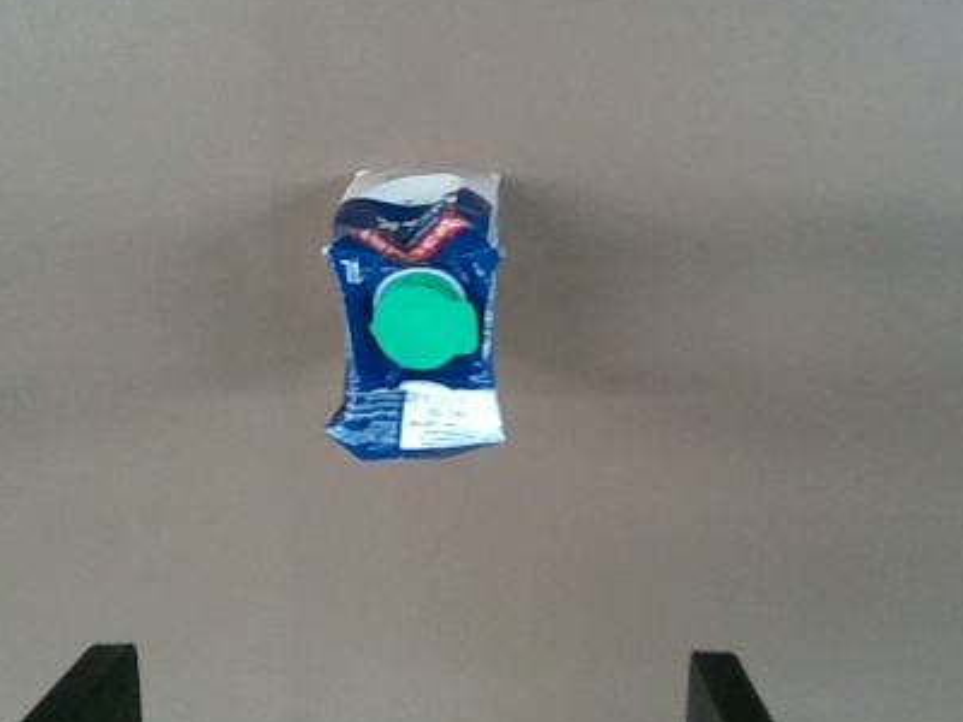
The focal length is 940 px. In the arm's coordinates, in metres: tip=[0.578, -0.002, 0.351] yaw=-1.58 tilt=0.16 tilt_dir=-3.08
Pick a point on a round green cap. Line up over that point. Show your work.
Round green cap: pixel (422, 314)
Spot straight below the gripper: (442, 383)
Error right in the image ≈ -0.005 m
Error up in the image ≈ 0.026 m
Image right, in the arm's axes = (cos(yaw), sin(yaw)) = (cos(-1.58), sin(-1.58)) = (-0.009, -1.000)
Image up, in the arm's axes = (-sin(yaw), cos(yaw)) = (1.000, -0.009)
Move = error right × image right + error up × image up = -0.005 × (-0.009, -1.000) + 0.026 × (1.000, -0.009) = (0.026, 0.005) m
Target = tip + move = (0.578, -0.002) + (0.026, 0.005) = (0.604, 0.003) m
Length of the move = √(0.026² + 0.005²) = 0.026 m
Lined up before the move (within 0.02 m)? 0.026 ≥ 0.02, so no
